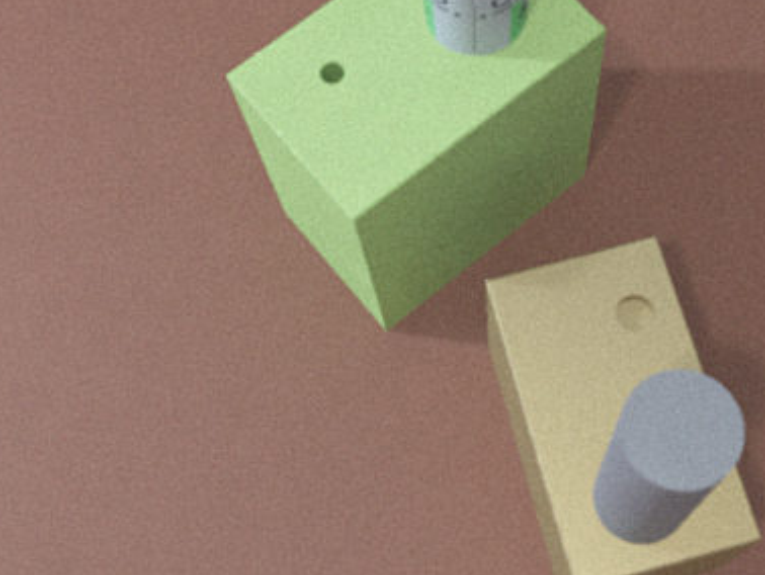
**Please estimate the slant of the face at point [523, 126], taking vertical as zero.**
around 0°

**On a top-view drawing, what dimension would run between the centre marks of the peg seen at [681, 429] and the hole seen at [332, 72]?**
around 11 cm

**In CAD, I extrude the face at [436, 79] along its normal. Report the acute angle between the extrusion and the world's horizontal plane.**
around 90°

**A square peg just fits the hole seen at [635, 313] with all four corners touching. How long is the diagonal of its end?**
around 1 cm

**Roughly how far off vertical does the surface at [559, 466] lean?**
around 90°

